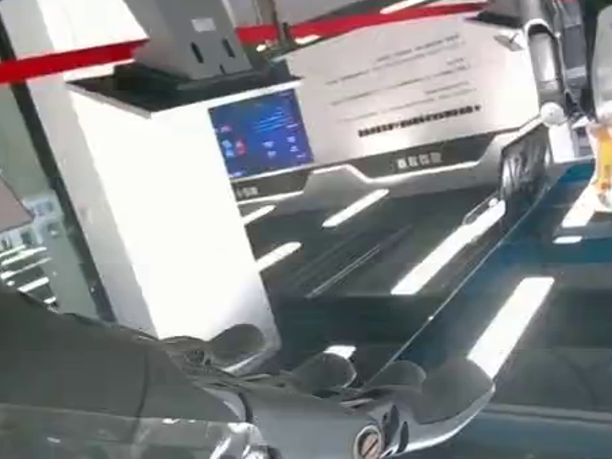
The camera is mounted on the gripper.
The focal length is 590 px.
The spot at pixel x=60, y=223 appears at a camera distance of 3.54 m.
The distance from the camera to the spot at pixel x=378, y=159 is 7.07 m.
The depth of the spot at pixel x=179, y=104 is 1.23 m.
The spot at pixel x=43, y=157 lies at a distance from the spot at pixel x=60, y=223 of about 0.40 m.
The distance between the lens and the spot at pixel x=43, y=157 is 3.46 m.
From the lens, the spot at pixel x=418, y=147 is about 6.77 m away.
